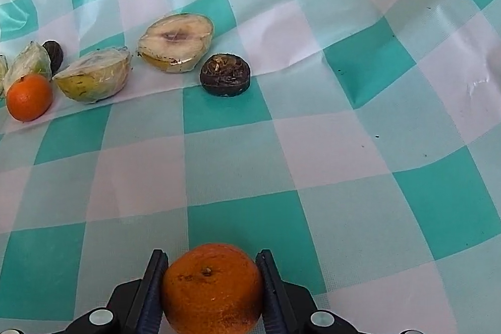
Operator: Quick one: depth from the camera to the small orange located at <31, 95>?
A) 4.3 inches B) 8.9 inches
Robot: B
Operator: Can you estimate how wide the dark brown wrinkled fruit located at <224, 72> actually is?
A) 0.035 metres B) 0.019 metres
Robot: A
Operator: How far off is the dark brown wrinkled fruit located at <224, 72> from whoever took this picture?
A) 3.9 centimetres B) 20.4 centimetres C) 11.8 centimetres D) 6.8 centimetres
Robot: B
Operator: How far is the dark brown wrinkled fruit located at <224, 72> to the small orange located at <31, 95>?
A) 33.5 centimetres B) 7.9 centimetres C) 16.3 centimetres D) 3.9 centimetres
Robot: C
